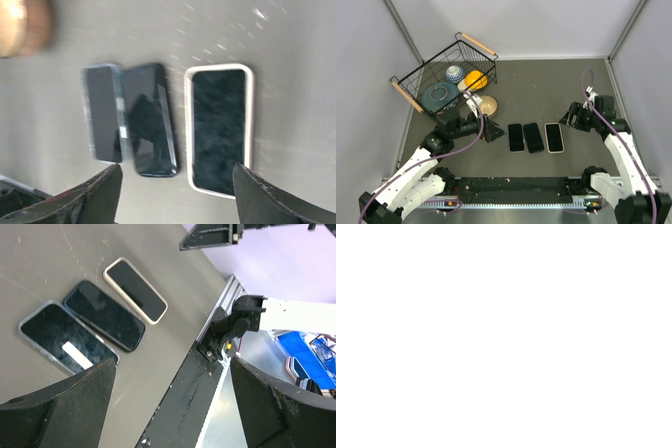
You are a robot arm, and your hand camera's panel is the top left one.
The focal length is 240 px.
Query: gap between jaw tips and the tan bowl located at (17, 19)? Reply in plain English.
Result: The tan bowl located at (17, 19) is located 0.353m from the end effector's fingertips.
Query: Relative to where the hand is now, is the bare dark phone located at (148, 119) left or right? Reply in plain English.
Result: Aligning the TCP with the bare dark phone located at (148, 119) requires a shift to the left.
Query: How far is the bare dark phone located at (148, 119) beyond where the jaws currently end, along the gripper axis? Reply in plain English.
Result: Looking down the gripper's axis, the fingertips are behind the bare dark phone located at (148, 119) by 0.143m.
